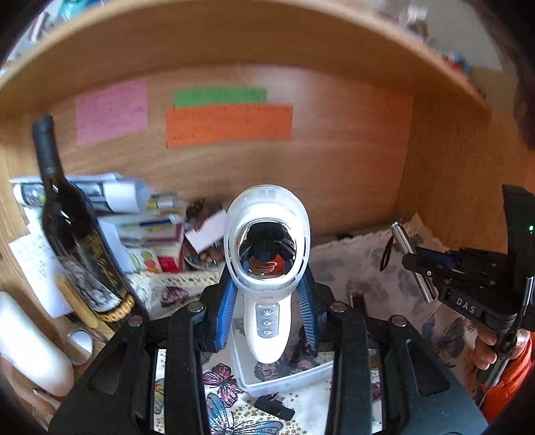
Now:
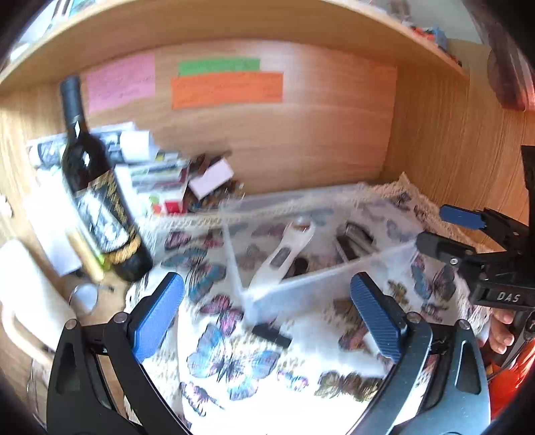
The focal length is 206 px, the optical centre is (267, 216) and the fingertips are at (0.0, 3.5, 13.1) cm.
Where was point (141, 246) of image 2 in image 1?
[135, 304]
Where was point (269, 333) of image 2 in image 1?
[271, 405]
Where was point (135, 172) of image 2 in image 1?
[124, 225]
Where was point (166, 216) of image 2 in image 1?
[160, 274]
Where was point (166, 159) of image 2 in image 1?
[159, 208]
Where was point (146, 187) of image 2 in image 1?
[137, 243]
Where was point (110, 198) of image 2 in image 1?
[96, 262]
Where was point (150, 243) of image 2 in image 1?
[145, 298]
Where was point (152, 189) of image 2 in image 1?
[144, 245]
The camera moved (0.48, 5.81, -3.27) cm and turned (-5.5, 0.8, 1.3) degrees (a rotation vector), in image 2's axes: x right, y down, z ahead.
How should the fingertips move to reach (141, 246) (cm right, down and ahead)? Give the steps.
In image 1: (135, 304)
Lens distortion: too large to triangulate
Depth by eye: about 25.5 cm
Right of the camera: about -18.1 cm
Down from the camera: about 4.4 cm
Offset = (right, down, depth) - fingertips = (-18.1, 4.4, 25.5) - (0.0, 3.5, 13.1) = (-18.1, 0.9, 12.4) cm
Between the fingers? no
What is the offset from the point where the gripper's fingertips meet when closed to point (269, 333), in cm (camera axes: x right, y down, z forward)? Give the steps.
In image 1: (271, 405)
Lens distortion: too large to triangulate
Depth by eye: about 20.1 cm
Right of the camera: about 0.2 cm
Down from the camera: about 12.9 cm
Offset = (right, down, depth) - fingertips = (0.2, 12.9, 20.1) - (0.0, 3.5, 13.1) = (0.2, 9.4, 7.0) cm
Between the fingers? no
